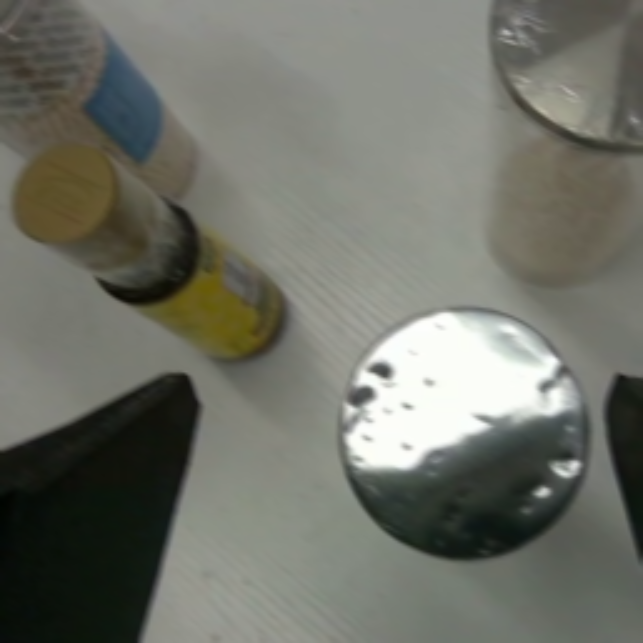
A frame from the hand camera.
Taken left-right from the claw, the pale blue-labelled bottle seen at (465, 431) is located 15 mm to the right.
